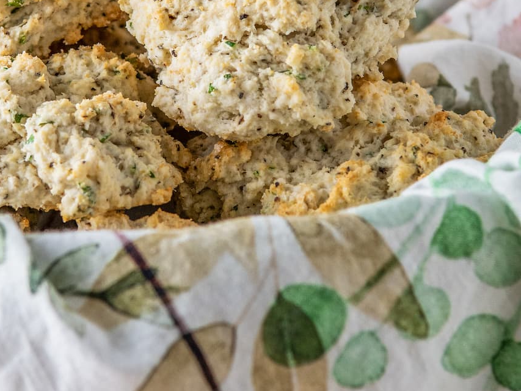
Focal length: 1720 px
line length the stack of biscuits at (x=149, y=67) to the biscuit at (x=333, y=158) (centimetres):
5.0
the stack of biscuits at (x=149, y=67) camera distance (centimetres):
38.7
